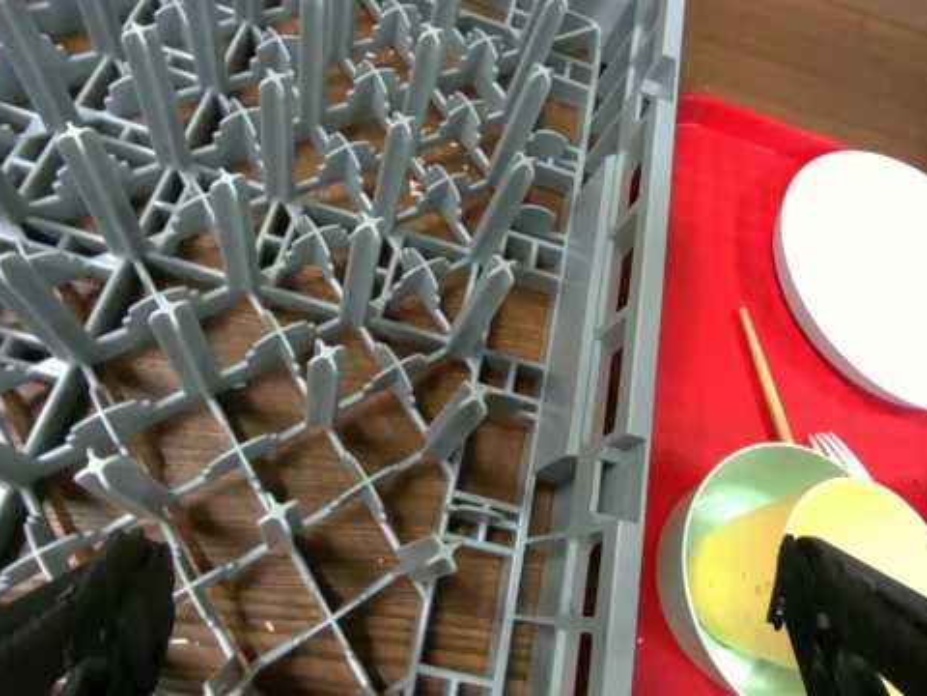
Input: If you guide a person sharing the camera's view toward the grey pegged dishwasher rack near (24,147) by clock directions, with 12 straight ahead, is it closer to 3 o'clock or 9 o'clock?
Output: 9 o'clock
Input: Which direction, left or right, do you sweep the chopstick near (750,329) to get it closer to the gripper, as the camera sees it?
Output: left
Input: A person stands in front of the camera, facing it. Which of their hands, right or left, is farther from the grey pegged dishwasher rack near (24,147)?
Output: left
